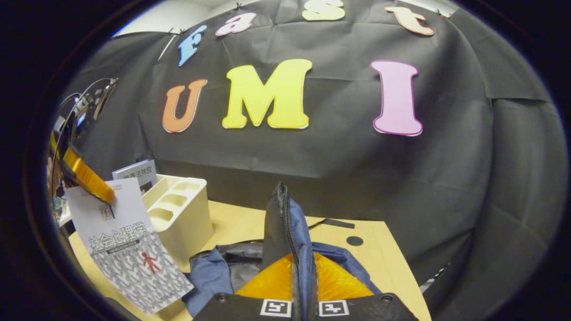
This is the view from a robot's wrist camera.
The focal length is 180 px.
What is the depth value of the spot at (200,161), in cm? 73.8
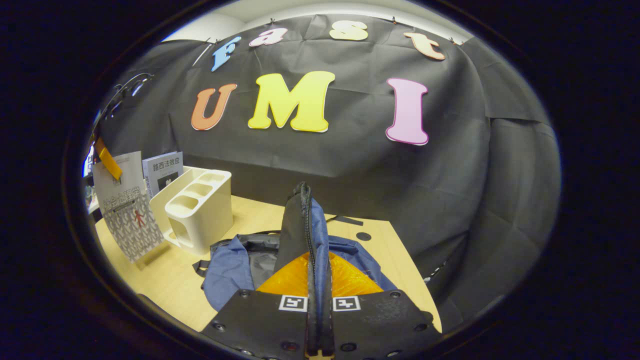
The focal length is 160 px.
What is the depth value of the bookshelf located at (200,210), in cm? 30.1
